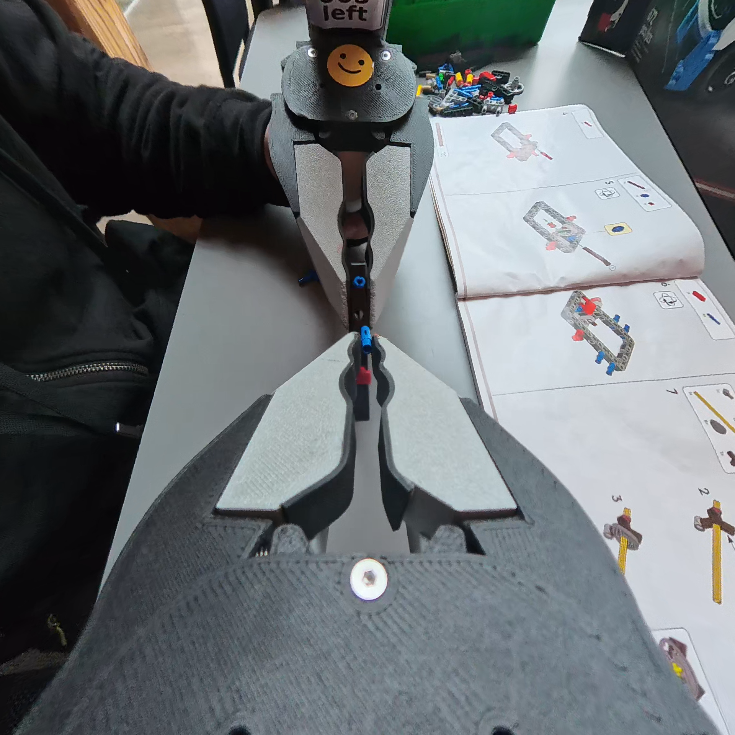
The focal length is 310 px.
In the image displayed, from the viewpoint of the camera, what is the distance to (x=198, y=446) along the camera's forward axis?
220 millimetres

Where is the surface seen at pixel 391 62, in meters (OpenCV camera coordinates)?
(0.014, -0.171, 0.172)

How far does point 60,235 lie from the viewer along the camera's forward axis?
0.265 meters

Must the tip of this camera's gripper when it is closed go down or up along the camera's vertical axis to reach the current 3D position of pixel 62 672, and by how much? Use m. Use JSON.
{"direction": "down", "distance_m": 0.057}

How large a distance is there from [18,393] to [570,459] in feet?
1.195

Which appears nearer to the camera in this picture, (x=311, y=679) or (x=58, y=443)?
(x=311, y=679)

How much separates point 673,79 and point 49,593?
2.543 feet

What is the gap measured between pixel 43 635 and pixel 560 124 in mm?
724

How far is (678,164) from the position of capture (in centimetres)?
30.6

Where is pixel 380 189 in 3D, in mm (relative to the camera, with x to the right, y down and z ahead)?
(7, -97, 168)

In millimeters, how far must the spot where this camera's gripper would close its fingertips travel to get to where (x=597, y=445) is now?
167

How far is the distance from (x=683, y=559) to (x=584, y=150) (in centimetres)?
36.9

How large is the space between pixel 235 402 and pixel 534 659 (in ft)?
0.745

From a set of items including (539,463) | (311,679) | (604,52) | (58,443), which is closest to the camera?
(311,679)

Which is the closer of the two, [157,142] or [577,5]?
[157,142]

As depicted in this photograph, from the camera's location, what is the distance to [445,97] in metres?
0.376

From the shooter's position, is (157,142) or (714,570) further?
(157,142)

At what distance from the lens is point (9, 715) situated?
0.625 feet

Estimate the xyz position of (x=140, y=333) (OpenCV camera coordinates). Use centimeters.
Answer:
(-20.4, -3.0, 27.8)

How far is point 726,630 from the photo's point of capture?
156mm

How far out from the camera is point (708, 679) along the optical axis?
14.9 cm

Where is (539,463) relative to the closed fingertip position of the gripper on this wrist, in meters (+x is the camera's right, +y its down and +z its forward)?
(0.042, 0.037, -0.078)

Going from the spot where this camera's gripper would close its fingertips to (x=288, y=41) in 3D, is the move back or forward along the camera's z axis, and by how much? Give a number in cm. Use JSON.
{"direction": "forward", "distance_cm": 33.3}

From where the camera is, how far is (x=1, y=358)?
210 mm

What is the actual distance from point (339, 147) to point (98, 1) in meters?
0.925

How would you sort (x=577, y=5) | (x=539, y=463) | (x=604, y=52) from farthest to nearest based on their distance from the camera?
(x=577, y=5) → (x=604, y=52) → (x=539, y=463)

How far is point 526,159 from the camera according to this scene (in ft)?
1.061
